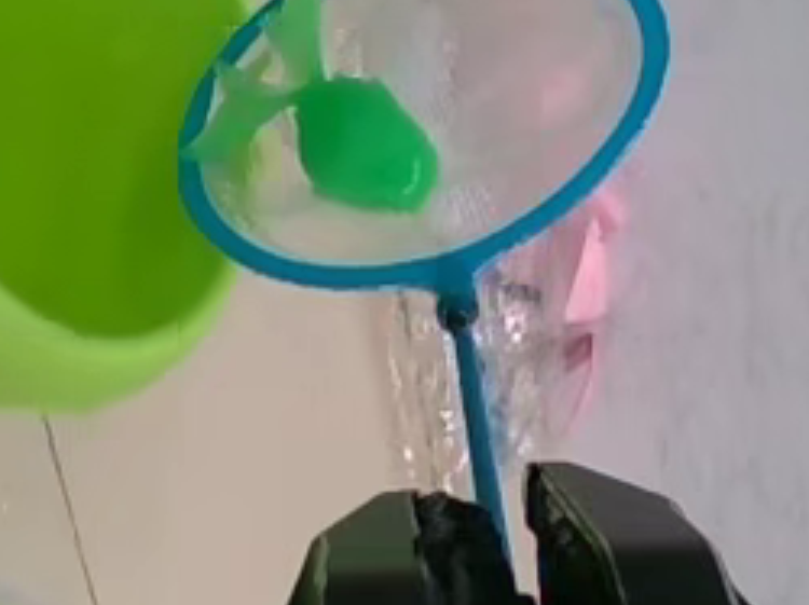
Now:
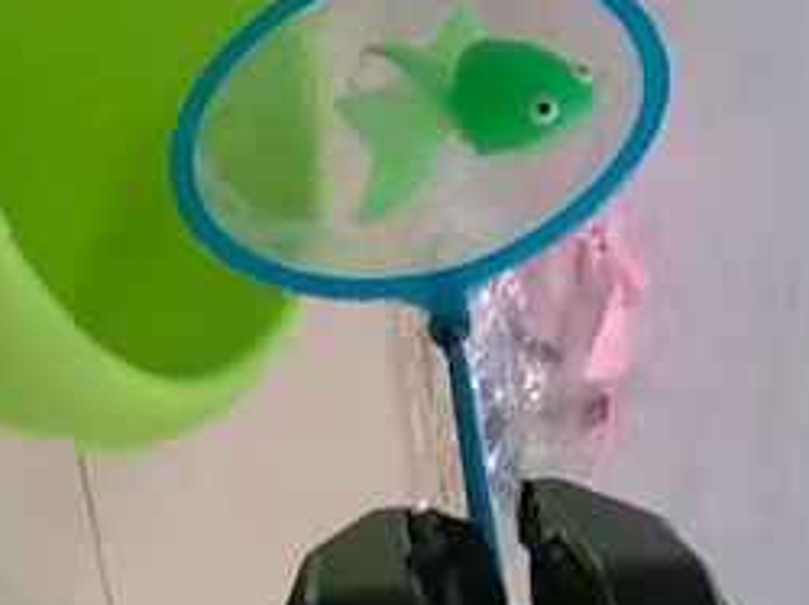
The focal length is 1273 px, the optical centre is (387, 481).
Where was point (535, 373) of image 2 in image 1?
[515, 315]
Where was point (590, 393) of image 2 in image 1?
[572, 332]
